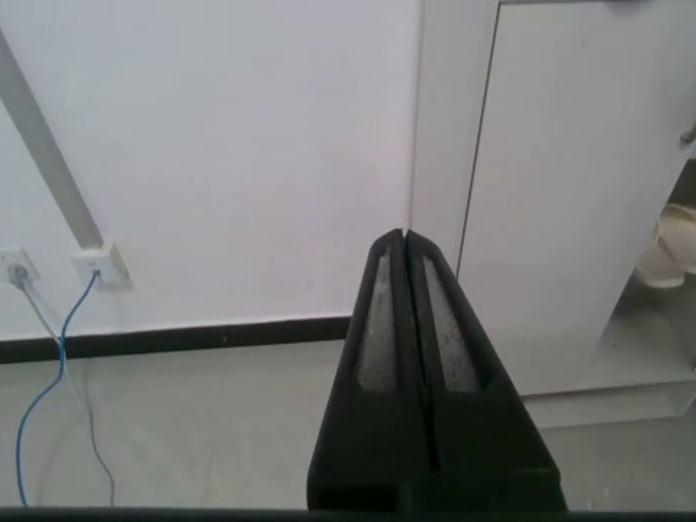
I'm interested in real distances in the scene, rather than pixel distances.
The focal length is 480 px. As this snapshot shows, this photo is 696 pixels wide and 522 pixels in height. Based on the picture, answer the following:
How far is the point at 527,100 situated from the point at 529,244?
172 mm

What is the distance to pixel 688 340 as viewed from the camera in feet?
2.512

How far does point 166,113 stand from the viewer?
2.186ft

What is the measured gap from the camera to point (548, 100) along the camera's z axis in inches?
16.26

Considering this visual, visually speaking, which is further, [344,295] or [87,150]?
[344,295]

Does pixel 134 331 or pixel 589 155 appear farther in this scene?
pixel 134 331

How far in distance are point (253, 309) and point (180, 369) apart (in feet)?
0.622

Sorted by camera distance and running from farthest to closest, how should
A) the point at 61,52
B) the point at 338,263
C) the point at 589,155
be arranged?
the point at 338,263 → the point at 61,52 → the point at 589,155

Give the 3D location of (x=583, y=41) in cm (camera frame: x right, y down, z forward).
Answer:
(19.3, -18.1, 38.3)

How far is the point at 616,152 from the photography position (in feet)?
1.499

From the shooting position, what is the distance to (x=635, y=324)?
82.8 centimetres

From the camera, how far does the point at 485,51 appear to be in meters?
0.380

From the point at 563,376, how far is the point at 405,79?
0.503 metres

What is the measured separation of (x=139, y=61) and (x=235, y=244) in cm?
30.8

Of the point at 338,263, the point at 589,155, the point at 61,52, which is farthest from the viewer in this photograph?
the point at 338,263

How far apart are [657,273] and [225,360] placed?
2.492 ft

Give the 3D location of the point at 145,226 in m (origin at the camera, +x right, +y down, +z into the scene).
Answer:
(-0.327, -0.055, 0.777)

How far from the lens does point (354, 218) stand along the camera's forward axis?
2.598ft

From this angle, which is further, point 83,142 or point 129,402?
point 129,402

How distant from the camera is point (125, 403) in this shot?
2.911 feet

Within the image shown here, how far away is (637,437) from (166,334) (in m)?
0.893

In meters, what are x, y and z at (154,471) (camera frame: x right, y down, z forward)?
(-0.326, 0.355, 0.800)

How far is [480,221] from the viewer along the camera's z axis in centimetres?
49.4
